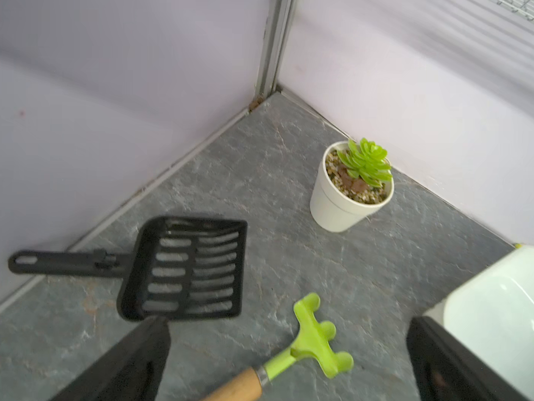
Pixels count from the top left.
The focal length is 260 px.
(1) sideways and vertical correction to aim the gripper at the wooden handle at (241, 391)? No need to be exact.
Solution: Translate 37mm to the left and 160mm down.
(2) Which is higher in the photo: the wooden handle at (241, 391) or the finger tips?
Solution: In the photo, the finger tips appear higher than the wooden handle at (241, 391).
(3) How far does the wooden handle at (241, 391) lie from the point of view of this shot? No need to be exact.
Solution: Close to 221mm.
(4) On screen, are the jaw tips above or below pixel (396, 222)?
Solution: In the photo, the jaw tips are below pixel (396, 222).
